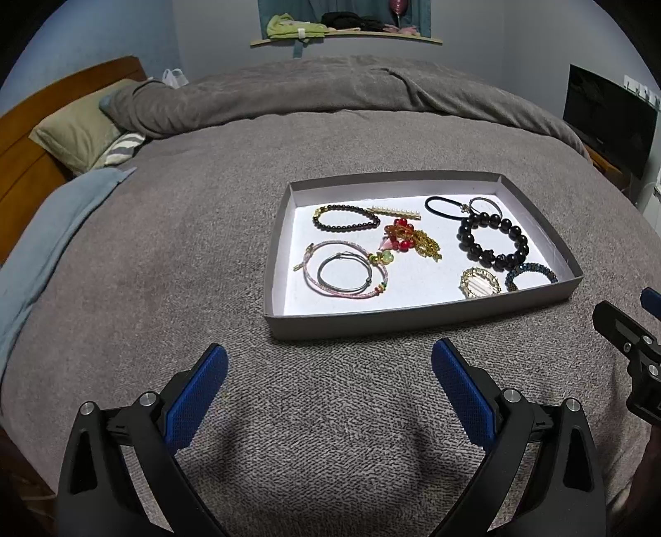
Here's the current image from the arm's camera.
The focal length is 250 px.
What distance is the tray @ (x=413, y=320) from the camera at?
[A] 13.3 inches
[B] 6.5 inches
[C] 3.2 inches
[B] 6.5 inches
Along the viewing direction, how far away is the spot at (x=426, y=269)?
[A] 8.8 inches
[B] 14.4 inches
[A] 8.8 inches
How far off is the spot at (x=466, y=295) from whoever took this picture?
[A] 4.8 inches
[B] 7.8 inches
[B] 7.8 inches
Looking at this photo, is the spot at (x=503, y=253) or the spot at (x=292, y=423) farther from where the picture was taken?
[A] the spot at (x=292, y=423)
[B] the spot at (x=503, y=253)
[B] the spot at (x=503, y=253)
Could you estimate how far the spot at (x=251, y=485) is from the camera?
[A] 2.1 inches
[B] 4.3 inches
[B] 4.3 inches
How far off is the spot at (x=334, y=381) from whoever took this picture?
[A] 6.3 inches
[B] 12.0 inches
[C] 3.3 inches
[A] 6.3 inches
